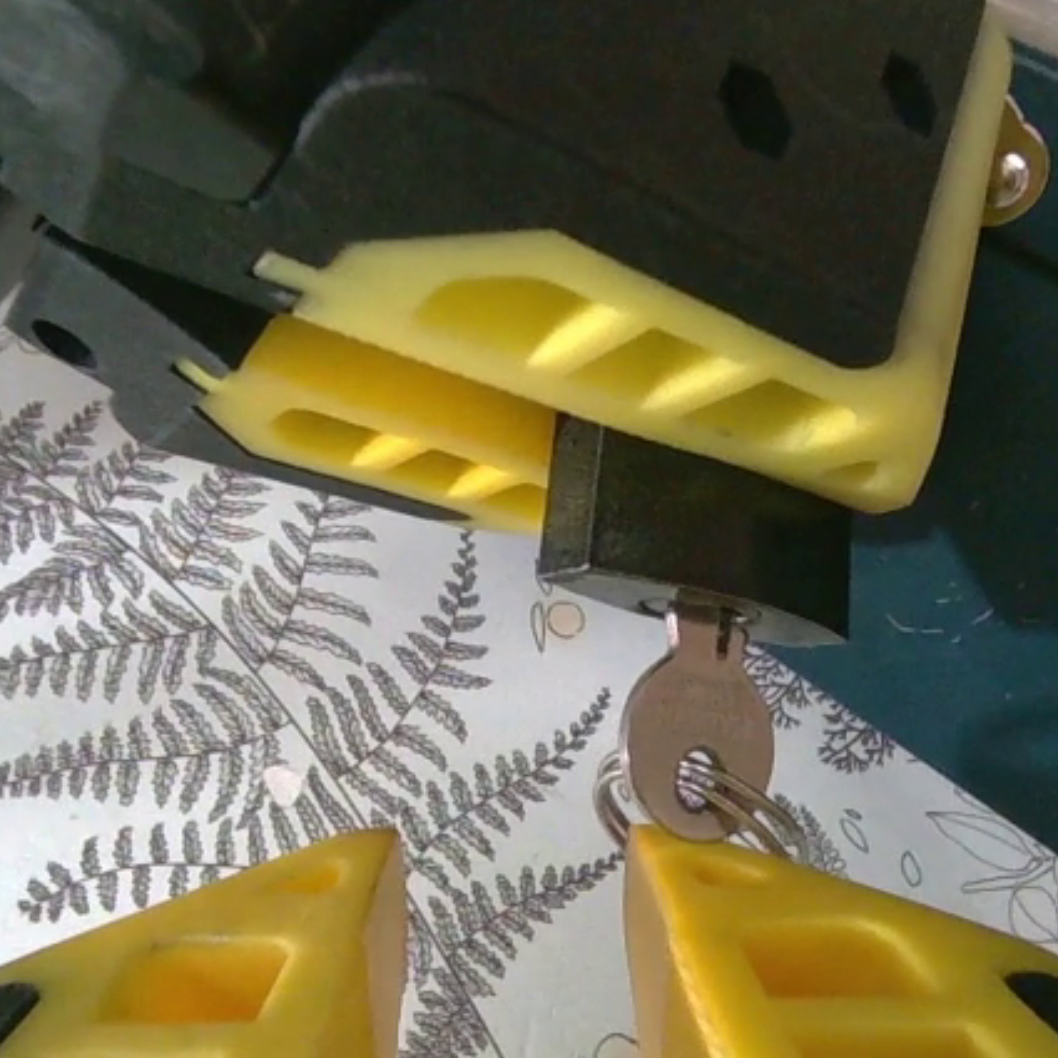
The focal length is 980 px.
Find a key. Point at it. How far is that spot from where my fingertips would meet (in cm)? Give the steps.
Where the fingertips would meet: pixel (517, 874), depth: about 9.3 cm
Key: pixel (693, 710), depth: about 8.3 cm
Ahead = object depth - fingertip depth = 8.3 - 9.3 = -1.0 cm
Right of the fingertips: about 1.5 cm
Down from the fingertips: about -1.8 cm
Total distance = sqrt(ahead^2 + right^2 + down^2) = sqrt((-1.0)^2 + 1.5^2 + (-1.8)^2) = 2.5 cm
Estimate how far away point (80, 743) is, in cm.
16.3
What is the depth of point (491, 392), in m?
0.080
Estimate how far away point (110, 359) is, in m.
0.077
